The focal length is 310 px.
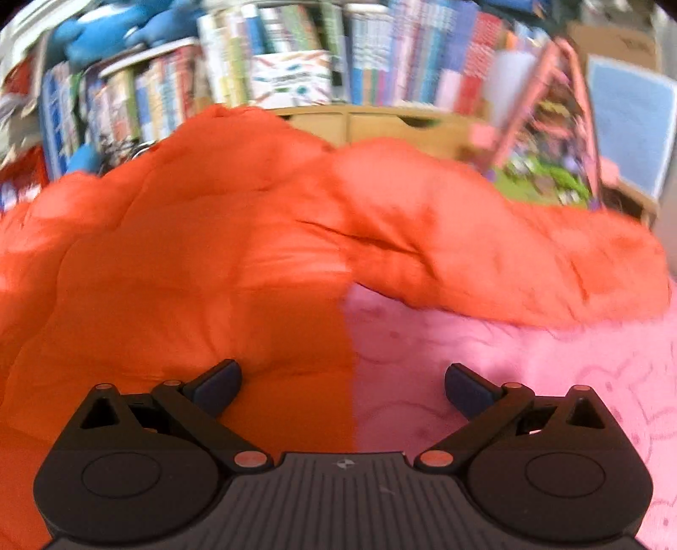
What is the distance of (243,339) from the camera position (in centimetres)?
13.8

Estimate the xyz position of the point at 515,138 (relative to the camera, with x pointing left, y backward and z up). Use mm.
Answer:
(-208, -315, 185)

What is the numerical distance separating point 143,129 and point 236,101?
18.8cm

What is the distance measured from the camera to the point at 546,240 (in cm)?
16.2

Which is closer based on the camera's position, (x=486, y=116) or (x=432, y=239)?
(x=432, y=239)

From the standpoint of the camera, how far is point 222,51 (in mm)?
397

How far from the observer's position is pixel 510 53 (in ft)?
1.109

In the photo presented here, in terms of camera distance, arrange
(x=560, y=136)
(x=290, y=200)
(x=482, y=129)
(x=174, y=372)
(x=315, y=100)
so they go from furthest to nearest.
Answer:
1. (x=315, y=100)
2. (x=482, y=129)
3. (x=560, y=136)
4. (x=290, y=200)
5. (x=174, y=372)

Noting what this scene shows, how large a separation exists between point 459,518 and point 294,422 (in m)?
0.084

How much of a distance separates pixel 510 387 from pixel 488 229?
95 mm

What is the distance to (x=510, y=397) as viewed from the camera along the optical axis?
0.255ft

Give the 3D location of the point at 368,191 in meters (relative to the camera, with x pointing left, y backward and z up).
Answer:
(-0.012, -0.161, 0.052)

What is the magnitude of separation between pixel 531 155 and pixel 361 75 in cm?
28.1

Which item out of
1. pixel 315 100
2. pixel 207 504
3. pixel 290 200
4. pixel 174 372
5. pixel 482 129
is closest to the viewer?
pixel 207 504

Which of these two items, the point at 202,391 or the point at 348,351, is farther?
the point at 348,351

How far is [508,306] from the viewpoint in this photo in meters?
0.161

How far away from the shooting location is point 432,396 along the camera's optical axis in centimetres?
14.2

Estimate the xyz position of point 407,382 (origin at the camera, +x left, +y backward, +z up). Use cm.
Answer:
(-3.1, -15.0, -4.5)

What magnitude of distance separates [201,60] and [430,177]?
0.496 metres

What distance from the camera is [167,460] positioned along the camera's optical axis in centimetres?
4.8

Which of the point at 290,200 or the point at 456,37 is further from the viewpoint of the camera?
the point at 456,37

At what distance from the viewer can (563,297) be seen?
6.05 inches

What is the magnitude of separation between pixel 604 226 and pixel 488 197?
0.150 m
